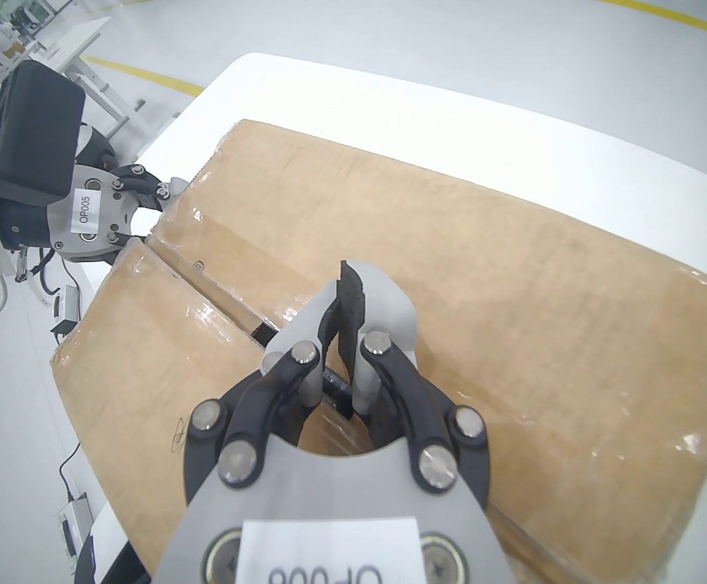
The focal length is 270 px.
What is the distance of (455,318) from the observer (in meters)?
0.109

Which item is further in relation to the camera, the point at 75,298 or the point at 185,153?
the point at 75,298

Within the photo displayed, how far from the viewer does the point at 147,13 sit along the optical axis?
3.048m

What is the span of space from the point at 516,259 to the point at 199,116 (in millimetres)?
682

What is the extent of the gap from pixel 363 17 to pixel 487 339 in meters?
2.283

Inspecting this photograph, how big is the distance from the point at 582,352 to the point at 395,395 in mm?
80

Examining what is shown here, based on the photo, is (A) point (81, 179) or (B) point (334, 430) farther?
(A) point (81, 179)

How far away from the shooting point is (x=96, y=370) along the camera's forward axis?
15.8 centimetres

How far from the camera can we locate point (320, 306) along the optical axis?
0.107 m

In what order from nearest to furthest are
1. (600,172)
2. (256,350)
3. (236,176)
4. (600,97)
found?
(256,350), (236,176), (600,172), (600,97)

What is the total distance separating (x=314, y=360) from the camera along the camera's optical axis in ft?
0.266

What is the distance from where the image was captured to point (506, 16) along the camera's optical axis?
4.060 ft

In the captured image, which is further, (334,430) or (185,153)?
(185,153)

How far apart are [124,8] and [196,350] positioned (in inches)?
242.88

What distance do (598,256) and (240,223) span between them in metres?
0.187

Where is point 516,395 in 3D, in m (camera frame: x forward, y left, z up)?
(0.092, -0.064, -0.041)

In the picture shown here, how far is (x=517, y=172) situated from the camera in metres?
0.291

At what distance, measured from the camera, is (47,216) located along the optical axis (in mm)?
184

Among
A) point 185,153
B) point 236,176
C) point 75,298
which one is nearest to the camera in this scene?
point 236,176

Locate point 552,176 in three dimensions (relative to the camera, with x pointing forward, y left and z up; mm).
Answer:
(276, -236, 119)

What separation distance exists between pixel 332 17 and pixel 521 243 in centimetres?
240.0

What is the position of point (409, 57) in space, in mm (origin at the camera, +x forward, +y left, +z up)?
(1333, -369, 1198)

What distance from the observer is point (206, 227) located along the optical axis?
0.593 ft
